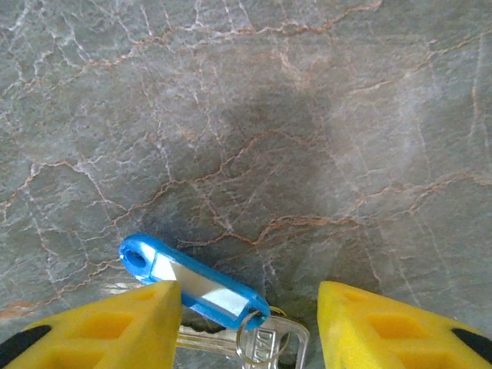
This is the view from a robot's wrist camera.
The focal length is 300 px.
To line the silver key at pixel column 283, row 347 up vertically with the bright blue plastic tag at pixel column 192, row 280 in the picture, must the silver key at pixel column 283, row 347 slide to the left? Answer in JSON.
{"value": "yes"}
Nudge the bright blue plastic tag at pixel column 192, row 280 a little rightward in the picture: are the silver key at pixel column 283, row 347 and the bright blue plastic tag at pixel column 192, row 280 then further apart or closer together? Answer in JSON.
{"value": "closer together"}
